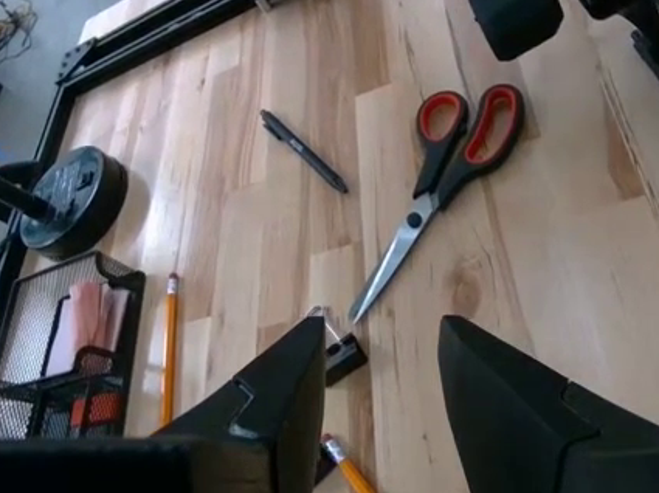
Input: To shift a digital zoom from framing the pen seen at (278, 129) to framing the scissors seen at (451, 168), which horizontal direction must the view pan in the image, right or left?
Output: Right
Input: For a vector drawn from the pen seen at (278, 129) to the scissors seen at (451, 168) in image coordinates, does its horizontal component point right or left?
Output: Right
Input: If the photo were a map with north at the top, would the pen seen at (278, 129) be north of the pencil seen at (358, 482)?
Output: Yes
